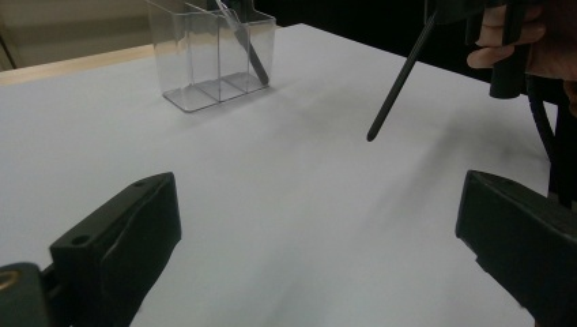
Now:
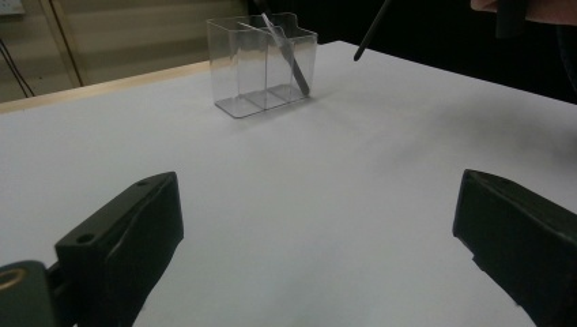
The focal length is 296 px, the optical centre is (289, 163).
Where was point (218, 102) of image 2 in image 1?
[166, 93]
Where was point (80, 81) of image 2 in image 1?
[12, 61]
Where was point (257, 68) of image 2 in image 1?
[209, 54]
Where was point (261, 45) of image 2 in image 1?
[212, 29]
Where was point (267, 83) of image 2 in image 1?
[221, 71]
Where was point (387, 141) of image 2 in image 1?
[350, 135]
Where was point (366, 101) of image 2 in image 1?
[329, 91]
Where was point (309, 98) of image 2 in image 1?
[269, 88]
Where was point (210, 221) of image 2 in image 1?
hidden
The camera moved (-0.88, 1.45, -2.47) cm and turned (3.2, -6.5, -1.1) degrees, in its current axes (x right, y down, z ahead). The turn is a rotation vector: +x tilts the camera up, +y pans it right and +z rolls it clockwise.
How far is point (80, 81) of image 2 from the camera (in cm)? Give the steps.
Same point in image 1: (12, 61)
Lens distortion: small
Corrected for the turn = (12, 61) rotated by (-3.2, 6.5, 1.1) degrees = (75, 83)
Parallax in x = 75 − 80 = -5 px, too small to triangulate
Depth ≈ 129.2 cm
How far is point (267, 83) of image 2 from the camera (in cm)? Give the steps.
Same point in image 1: (221, 71)
Lens distortion: small
Corrected for the turn = (221, 71) rotated by (-3.2, 6.5, 1.1) degrees = (258, 89)
Parallax in x = 258 − 267 = -9 px, too small to triangulate
Depth ≈ 35.6 cm
